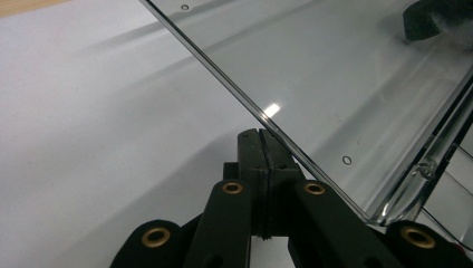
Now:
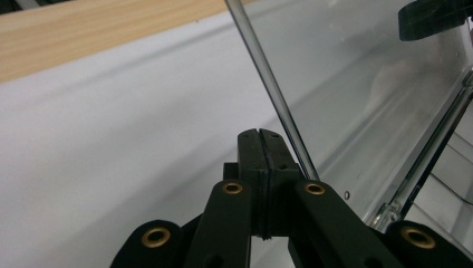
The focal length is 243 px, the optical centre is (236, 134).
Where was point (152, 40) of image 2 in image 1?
out of view
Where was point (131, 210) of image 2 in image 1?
[101, 182]
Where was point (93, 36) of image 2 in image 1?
out of view
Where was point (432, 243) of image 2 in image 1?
on the gripper
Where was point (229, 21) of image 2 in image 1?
out of view
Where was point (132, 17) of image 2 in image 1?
out of view
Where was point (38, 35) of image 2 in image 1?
out of view
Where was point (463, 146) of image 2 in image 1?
out of view
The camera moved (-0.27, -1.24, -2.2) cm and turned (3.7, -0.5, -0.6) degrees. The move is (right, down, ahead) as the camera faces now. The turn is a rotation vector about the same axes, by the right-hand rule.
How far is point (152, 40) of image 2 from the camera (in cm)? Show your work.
Same point in image 1: out of view, so can't triangulate
Depth ≈ 18.7 cm
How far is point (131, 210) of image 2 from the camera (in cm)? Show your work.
Same point in image 1: (101, 182)
Lens distortion: small
Corrected for the turn = (101, 182) rotated by (-3.7, 0.5, 0.6) degrees = (101, 197)
Disparity in x = 101 - 131 = -30 px
Pixels from centre = 101 - 236 = -135 px
Depth = (focal length * move right - pixels from centre * move ahead) / disparity = (243 * (-0.27) - (-135) * (-2.2)) / (-30) = (-65.61 - 297) / (-30) = -362.61 / (-30) = 12.1 cm
